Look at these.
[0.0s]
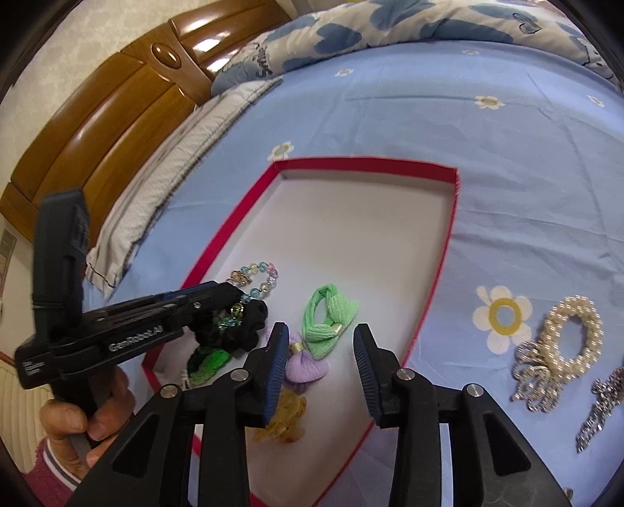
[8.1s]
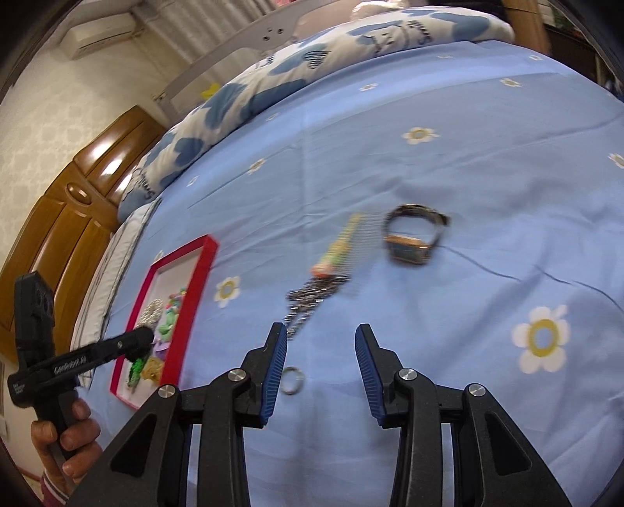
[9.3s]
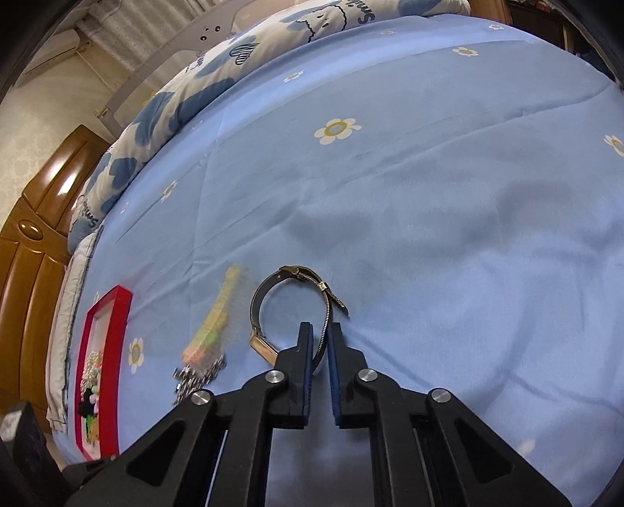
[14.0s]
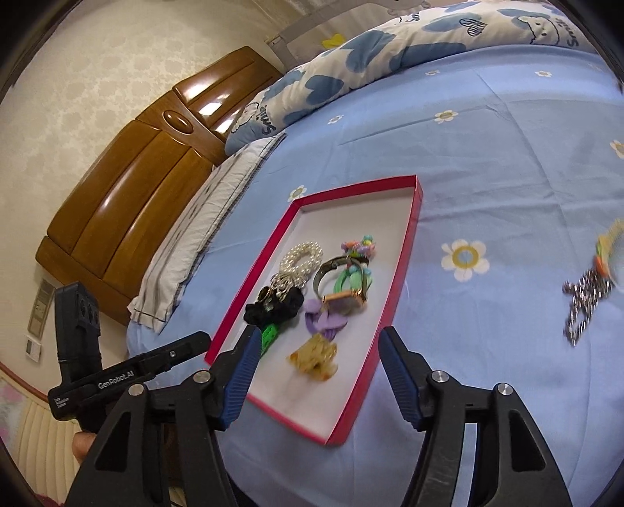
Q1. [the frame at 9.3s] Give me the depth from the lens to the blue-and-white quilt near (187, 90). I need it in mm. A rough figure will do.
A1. 527 mm

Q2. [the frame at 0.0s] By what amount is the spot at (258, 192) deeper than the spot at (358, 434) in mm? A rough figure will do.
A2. 148 mm

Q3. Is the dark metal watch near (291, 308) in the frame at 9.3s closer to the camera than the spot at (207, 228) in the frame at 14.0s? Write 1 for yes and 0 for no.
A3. 1

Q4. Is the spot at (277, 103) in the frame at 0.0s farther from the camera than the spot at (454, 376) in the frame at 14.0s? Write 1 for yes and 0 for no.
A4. 1

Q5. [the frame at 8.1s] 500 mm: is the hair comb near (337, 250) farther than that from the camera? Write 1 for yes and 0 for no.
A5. 0

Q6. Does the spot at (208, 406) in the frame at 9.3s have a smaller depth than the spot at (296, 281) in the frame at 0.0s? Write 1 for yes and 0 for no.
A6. 1

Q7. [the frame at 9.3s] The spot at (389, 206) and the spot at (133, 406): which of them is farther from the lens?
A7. the spot at (133, 406)

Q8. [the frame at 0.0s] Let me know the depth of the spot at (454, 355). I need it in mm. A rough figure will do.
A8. 124 mm

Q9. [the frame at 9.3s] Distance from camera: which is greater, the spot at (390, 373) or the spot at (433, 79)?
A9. the spot at (433, 79)

